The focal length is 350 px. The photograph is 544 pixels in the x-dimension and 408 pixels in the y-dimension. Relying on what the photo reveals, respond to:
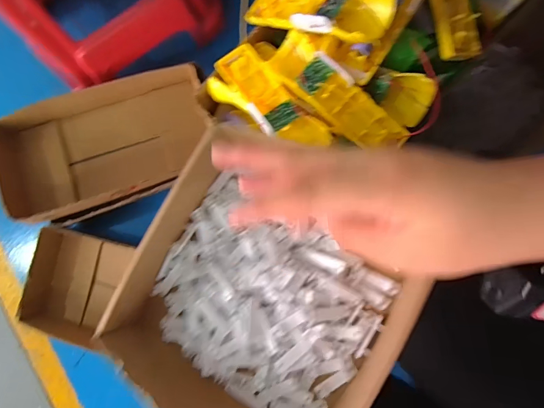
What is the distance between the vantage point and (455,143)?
0.60 metres

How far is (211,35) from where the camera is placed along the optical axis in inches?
30.33

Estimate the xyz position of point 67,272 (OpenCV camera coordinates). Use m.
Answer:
(-0.448, 0.150, 0.734)

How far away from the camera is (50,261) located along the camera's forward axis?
2.371ft

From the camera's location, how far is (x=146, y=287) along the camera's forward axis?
12.17 inches

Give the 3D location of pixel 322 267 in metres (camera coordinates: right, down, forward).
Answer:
(0.041, 0.053, 0.302)

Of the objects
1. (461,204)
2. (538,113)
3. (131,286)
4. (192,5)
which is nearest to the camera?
(461,204)

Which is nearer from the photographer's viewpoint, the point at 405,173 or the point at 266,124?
the point at 405,173

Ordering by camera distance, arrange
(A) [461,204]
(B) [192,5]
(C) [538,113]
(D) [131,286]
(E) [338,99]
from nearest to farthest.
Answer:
(A) [461,204] < (D) [131,286] < (E) [338,99] < (C) [538,113] < (B) [192,5]

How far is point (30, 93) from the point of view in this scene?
1.14 metres

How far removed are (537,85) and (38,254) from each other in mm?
929

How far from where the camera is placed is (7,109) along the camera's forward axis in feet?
3.42

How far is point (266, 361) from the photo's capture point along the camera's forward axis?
0.968 ft

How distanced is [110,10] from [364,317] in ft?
2.83

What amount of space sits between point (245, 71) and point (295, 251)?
220 millimetres

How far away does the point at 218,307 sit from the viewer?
0.30m

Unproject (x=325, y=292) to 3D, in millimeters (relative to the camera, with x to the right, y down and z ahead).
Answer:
(43, 73, 298)

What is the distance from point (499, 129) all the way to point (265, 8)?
419 mm

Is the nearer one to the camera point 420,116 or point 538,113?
point 420,116

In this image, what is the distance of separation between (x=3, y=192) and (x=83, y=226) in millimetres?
161

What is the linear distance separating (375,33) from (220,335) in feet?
0.99

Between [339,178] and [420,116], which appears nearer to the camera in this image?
[339,178]

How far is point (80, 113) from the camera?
2.352 feet
